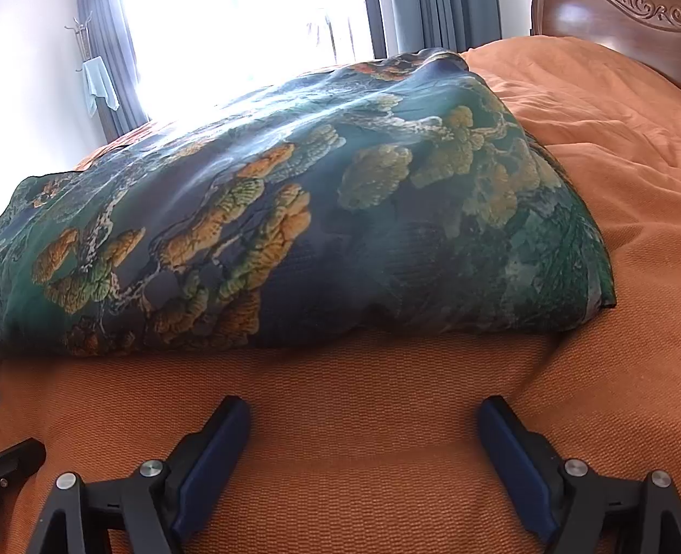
distance from camera to the surface at column 331, row 278:
100 millimeters.
the surface at column 402, row 362 camera depth:
105 millimeters.
the surface at column 464, row 136 depth:
114 millimeters.
the surface at column 378, row 465 distance from viewpoint:
83 millimeters.
estimated depth of the surface at column 312, row 234:
101 millimeters.
the surface at column 335, row 440 z distance from camera:
90 millimeters.
